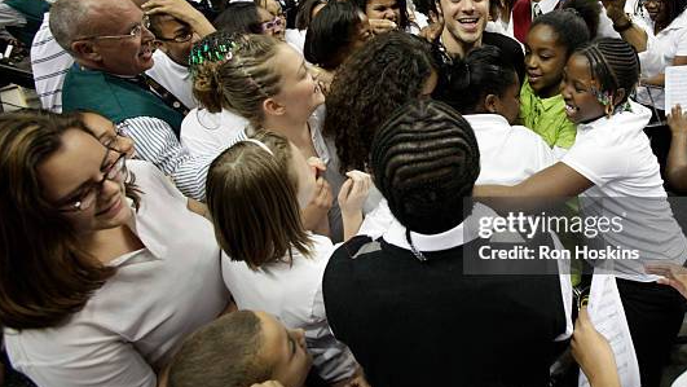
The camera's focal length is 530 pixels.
(1) As seen in the photo, which lies farther from the camera: the white polo shirt at pixel column 626, row 190 or the girl with braided hair at pixel column 656, row 38? Return JSON.
Solution: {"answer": "girl with braided hair"}
(2) Can you see whether the sheet music at pixel column 616, row 338 or the man with beard smiling at pixel column 124, row 80 is farther from the camera? Return JSON.
Solution: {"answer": "man with beard smiling"}
